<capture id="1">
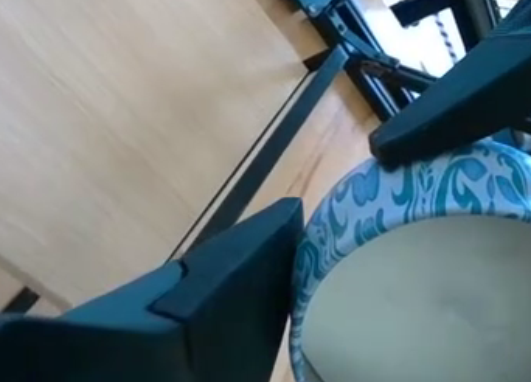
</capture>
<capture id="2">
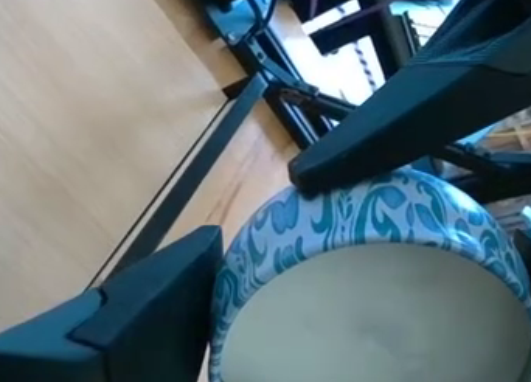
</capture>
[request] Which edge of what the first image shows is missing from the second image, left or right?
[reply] left
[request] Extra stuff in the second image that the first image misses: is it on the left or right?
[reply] right
